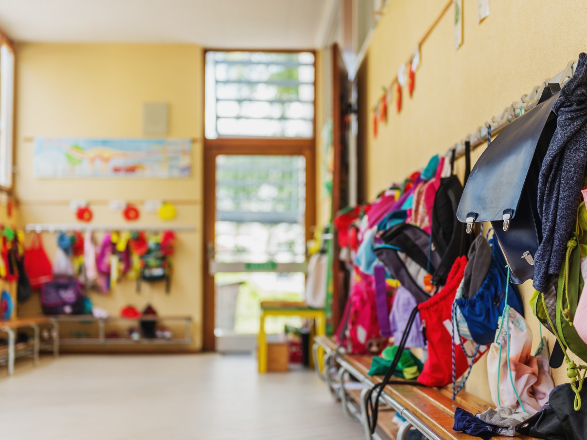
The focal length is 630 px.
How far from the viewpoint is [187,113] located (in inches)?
310

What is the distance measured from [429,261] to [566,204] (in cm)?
127

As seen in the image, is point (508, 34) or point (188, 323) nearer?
point (508, 34)

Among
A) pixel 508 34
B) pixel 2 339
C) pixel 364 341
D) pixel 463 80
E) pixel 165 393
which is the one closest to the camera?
pixel 508 34

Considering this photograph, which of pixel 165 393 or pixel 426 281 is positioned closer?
pixel 426 281

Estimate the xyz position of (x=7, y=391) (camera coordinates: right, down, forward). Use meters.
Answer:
(-2.27, 1.36, 4.99)

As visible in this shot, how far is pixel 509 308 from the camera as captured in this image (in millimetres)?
2044

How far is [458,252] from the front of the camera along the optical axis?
253cm

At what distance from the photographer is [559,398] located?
1.57 metres

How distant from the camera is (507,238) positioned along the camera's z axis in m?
1.76

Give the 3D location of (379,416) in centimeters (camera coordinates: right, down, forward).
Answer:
(42, 96, 308)

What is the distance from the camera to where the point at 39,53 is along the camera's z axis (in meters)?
7.80

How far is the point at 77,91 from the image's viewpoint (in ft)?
25.7

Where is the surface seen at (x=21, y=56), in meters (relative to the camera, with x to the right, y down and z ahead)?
(-3.36, -2.01, 7.77)

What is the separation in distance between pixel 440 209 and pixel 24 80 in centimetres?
667

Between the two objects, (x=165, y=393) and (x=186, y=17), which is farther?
(x=186, y=17)

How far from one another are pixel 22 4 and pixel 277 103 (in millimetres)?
3128

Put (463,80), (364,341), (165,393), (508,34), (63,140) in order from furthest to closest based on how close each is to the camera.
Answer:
(63,140)
(165,393)
(364,341)
(463,80)
(508,34)

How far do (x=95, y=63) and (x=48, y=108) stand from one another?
80cm

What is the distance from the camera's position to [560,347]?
5.73ft

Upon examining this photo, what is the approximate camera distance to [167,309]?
25.1 ft

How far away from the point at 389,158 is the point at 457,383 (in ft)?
6.86

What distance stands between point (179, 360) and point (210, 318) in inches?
37.7
